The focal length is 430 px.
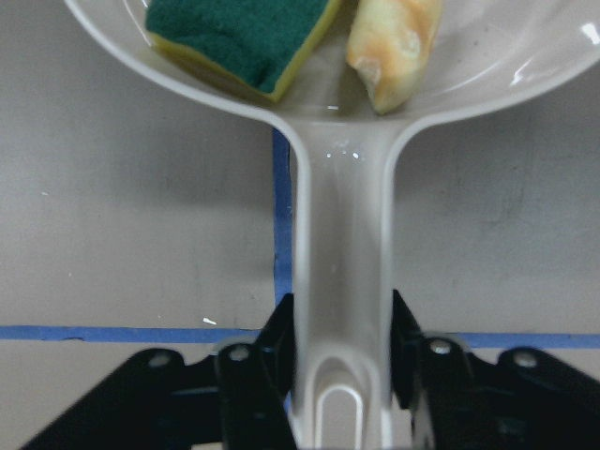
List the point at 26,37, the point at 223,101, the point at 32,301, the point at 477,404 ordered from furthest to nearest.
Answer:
the point at 32,301 > the point at 26,37 > the point at 223,101 > the point at 477,404

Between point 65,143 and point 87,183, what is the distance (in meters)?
0.023

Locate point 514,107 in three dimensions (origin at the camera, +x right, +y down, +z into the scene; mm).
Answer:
(109, -61, 226)

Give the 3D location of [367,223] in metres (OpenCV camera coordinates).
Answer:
(0.022, 0.000, 0.149)

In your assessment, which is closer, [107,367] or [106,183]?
[106,183]

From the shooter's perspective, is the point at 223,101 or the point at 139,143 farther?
the point at 139,143

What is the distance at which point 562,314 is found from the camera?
0.246m

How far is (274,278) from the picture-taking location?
0.243m

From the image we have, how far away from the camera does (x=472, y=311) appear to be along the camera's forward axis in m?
0.245

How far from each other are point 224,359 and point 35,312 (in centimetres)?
19.7

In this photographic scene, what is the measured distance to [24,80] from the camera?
22.4 cm

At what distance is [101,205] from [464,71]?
7.61 inches

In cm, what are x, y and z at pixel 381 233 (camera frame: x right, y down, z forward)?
(2.5, 0.3, 14.4)

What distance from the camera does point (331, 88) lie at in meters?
0.183

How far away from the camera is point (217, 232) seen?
23.8 centimetres

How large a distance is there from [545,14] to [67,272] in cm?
26.2

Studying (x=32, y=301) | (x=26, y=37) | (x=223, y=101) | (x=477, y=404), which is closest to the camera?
(x=477, y=404)

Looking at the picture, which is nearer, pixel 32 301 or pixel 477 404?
pixel 477 404

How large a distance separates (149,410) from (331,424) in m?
0.150

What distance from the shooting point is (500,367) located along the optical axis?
10.3 cm

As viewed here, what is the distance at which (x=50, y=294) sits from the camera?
24.4 cm

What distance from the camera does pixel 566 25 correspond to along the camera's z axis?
163 millimetres

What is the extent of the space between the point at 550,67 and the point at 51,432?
18.7 centimetres
